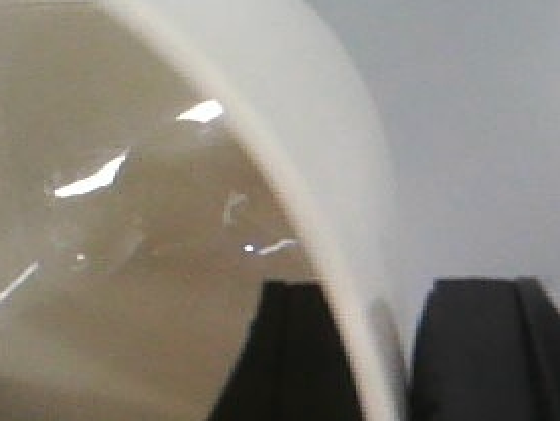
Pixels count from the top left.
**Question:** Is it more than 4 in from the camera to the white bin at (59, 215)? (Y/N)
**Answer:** Y

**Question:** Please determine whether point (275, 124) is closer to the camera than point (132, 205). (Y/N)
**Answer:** Y

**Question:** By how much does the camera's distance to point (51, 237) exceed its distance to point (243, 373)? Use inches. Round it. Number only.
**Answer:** 3

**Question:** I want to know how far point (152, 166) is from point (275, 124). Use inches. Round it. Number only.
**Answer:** 3

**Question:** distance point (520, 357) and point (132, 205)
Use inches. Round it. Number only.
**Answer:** 4

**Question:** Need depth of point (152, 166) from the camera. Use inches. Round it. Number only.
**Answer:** 7

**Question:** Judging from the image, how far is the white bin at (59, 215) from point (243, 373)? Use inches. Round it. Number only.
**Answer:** 4

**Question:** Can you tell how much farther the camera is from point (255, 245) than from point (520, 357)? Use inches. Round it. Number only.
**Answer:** 3

